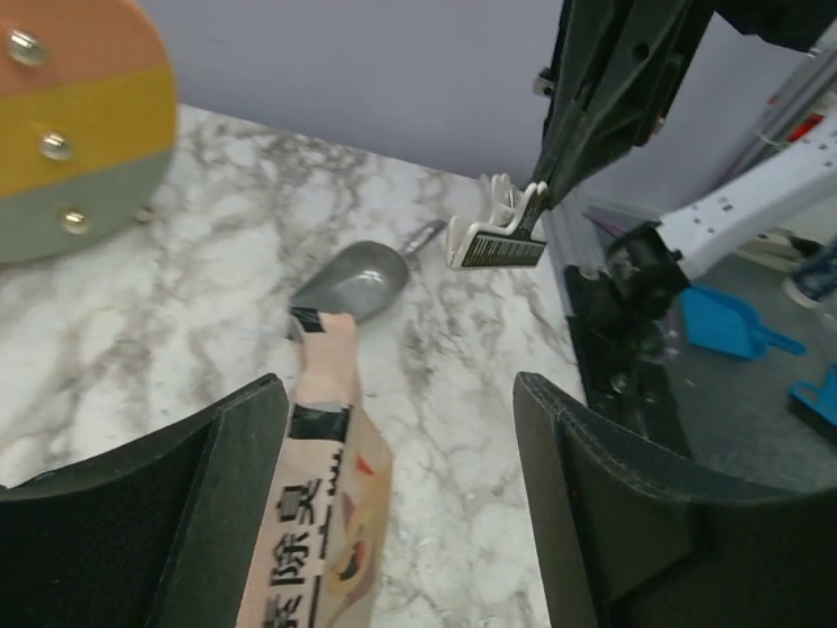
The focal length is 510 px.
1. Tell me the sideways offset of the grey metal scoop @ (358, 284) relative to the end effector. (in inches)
2.5in to the left.
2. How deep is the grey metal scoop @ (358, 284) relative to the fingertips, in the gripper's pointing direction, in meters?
Around 0.322m.
